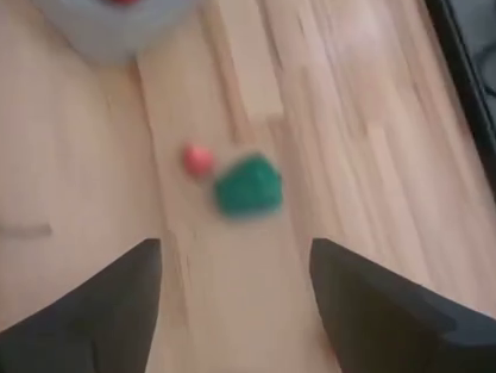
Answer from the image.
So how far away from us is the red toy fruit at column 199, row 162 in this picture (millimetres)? 313 mm
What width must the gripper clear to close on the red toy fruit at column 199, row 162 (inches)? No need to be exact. 1 in
